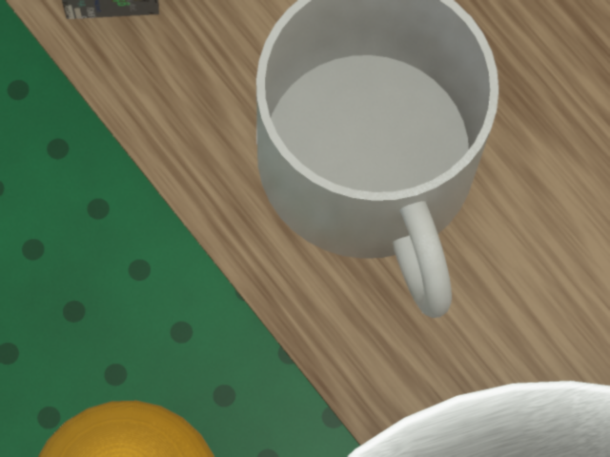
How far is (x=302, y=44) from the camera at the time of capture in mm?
706

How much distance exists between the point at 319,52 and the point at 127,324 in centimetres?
13.0

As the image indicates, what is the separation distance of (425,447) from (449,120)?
134mm

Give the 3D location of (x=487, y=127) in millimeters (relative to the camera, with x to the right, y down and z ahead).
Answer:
(65, -36, 659)

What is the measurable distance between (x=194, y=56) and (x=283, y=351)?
4.96 inches

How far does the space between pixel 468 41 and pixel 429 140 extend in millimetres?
64

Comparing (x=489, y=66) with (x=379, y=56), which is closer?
(x=489, y=66)

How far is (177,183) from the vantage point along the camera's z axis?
72.9 centimetres

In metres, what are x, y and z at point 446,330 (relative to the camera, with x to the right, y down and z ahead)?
(0.055, 0.040, 0.715)

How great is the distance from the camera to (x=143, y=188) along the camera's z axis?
73.1 cm

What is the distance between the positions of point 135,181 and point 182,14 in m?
0.072

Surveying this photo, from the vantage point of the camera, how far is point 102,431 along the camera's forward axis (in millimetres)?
644

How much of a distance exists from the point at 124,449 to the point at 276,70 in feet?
0.516

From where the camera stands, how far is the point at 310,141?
28.79 inches

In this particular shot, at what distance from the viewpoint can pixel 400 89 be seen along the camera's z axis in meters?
0.738

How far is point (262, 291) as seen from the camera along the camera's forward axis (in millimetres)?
717

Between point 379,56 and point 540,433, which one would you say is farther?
point 379,56

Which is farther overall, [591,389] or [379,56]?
[379,56]

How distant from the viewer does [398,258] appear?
2.302 ft

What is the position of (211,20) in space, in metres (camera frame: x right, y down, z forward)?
(-0.038, -0.084, 0.749)

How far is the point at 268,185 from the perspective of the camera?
2.334 ft
